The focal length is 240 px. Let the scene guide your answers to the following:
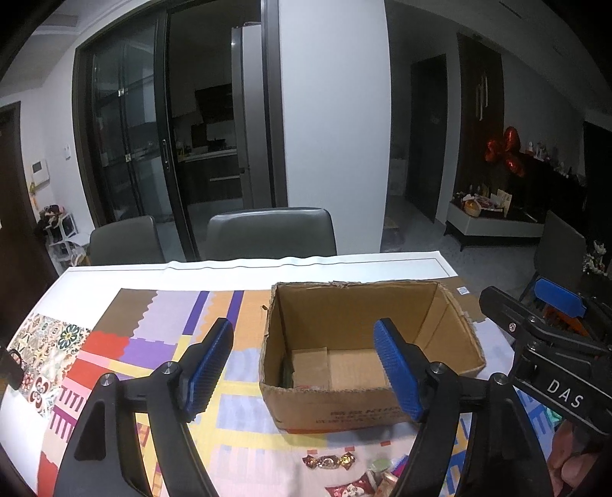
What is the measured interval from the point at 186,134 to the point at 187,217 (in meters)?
2.396

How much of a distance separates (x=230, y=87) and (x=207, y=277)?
3.167m

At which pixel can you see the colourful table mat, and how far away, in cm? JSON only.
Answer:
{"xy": [152, 335], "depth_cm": 39.7}

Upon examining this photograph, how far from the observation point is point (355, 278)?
1.802 feet

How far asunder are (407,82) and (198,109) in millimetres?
3050

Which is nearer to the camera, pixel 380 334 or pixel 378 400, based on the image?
pixel 380 334

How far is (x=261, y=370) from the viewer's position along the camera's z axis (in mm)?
190

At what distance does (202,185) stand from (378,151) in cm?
274.7

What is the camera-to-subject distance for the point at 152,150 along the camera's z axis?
3.882 ft

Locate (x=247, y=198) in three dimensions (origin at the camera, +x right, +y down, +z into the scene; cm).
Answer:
(-38.5, -42.6, 156.9)

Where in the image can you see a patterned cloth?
(46,344)

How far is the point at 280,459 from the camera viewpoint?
222 mm

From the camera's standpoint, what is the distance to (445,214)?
224.1cm

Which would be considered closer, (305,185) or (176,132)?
(305,185)

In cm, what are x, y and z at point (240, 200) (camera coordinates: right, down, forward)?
(-89.5, -83.8, 319.0)

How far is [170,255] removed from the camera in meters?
1.629

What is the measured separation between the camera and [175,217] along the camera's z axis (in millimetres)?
1420

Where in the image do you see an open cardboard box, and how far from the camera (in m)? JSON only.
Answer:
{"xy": [344, 408], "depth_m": 0.196}

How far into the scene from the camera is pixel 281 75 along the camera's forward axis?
0.926 meters

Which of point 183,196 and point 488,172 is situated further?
point 488,172
